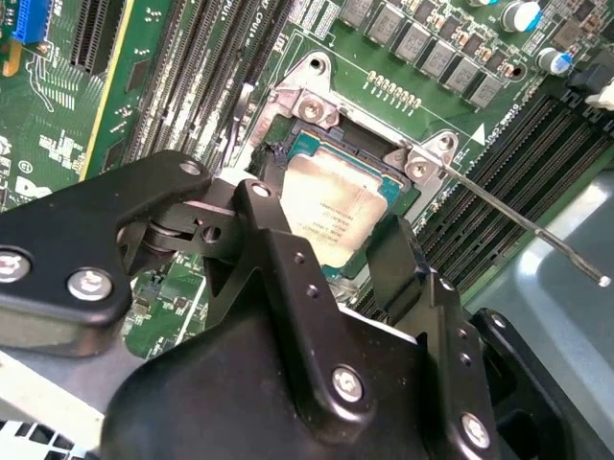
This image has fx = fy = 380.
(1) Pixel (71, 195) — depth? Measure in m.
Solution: 0.076
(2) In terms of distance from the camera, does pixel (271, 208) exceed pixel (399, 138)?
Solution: no
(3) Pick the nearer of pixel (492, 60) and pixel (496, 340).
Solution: pixel (496, 340)
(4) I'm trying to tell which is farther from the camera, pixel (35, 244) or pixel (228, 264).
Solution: pixel (228, 264)
